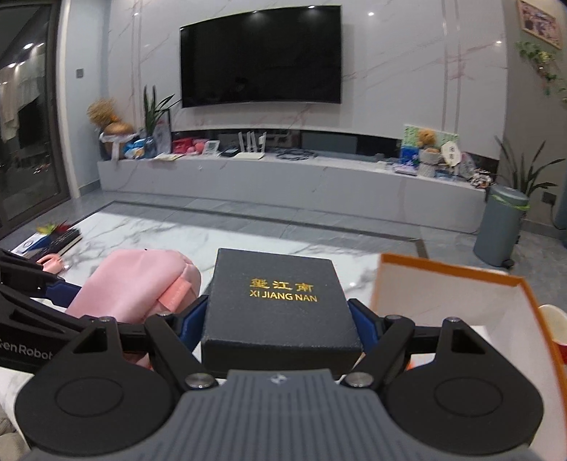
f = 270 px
farther of the spot at [461, 336] and the spot at [230, 113] = spot at [230, 113]
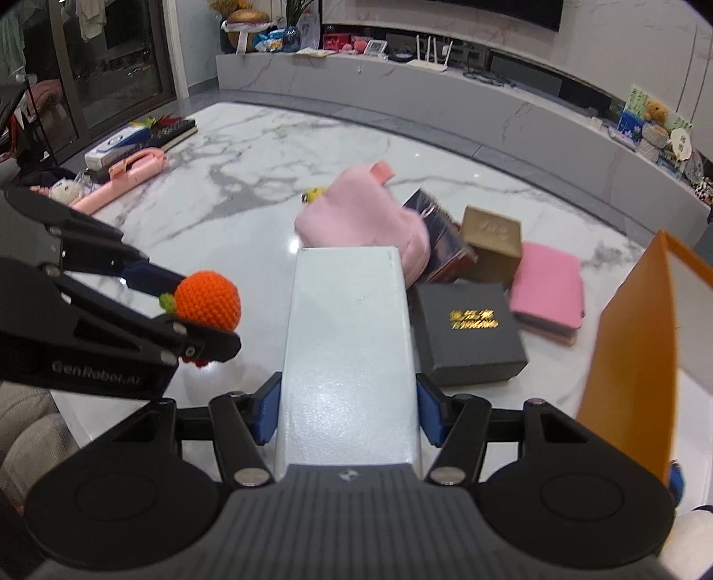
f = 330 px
farther of the spot at [384, 433] and the spot at [413, 36] = spot at [413, 36]
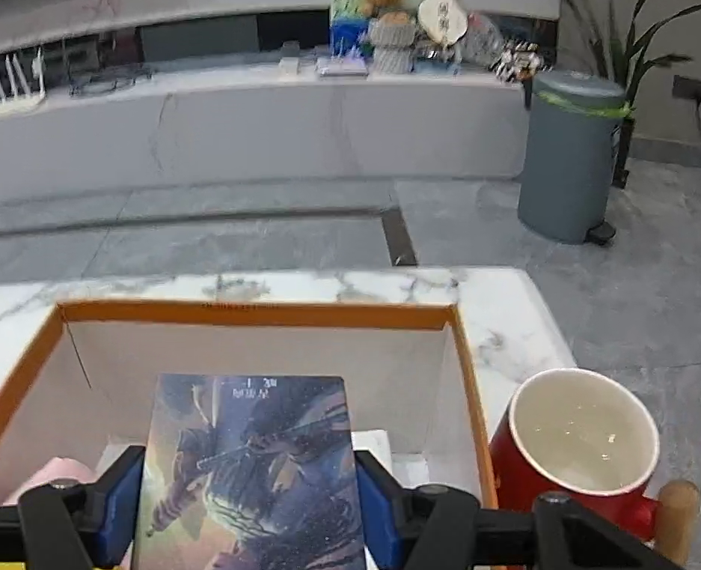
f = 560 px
farther of the spot at [82, 80] and the spot at [580, 208] = spot at [82, 80]
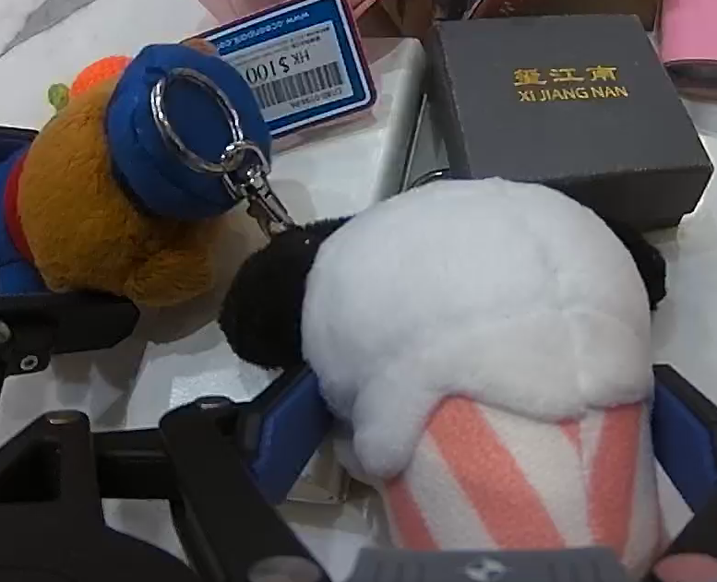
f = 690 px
farther of the spot at [340, 36] and the spot at [134, 226] = spot at [340, 36]
